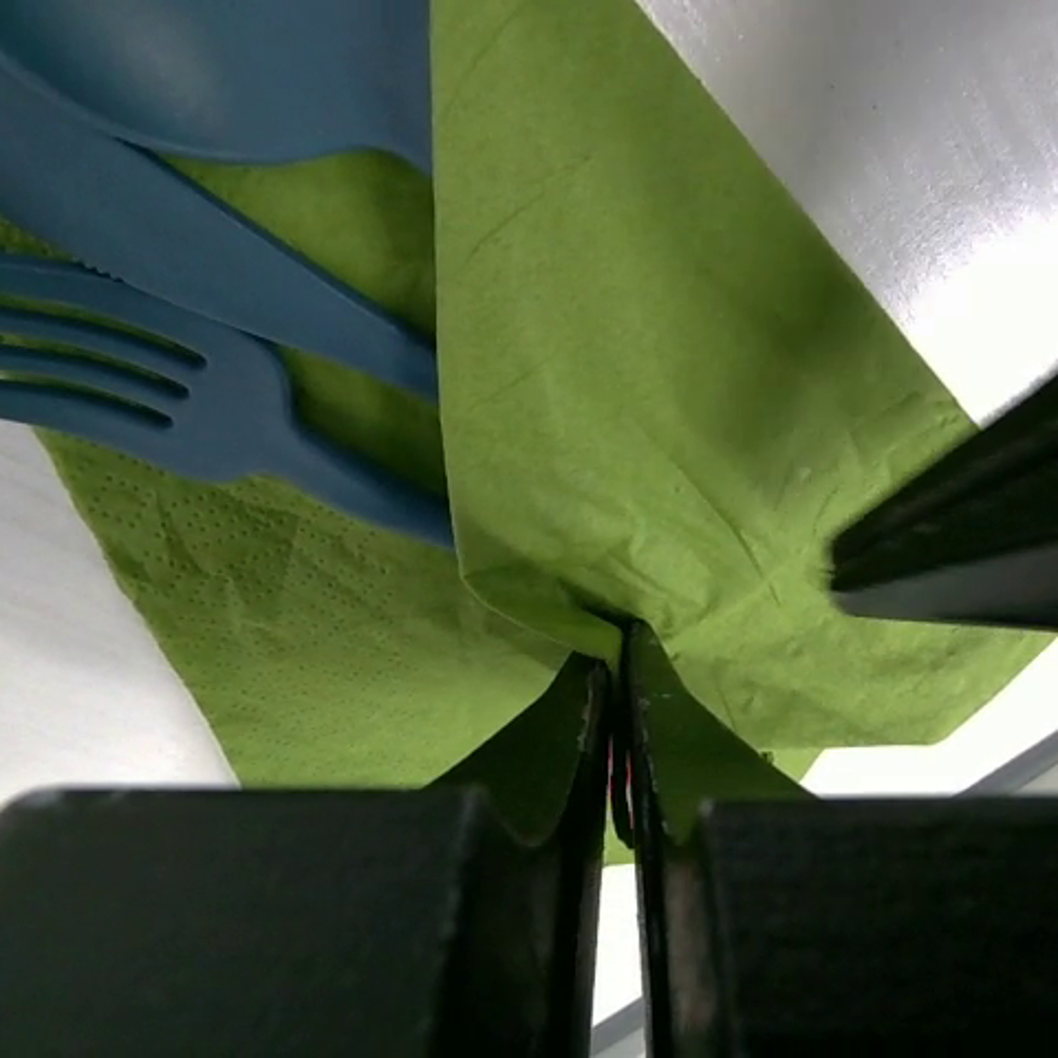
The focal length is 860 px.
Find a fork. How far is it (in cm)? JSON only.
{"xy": [100, 375], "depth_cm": 9.6}
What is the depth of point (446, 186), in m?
0.092
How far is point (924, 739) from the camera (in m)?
0.177
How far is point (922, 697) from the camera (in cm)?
16.9
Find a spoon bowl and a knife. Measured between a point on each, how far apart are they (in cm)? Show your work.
Spoon bowl: pixel (221, 67), depth ≈ 8.0 cm
Knife: pixel (177, 232), depth ≈ 8.9 cm
Difference across the image ≈ 1.5 cm
Depth difference = 8.9 - 8.0 = 0.9 cm
Straight-line distance = sqrt(difference across the image^2 + depth difference^2) = sqrt(1.5^2 + 0.9^2) = 1.7 cm
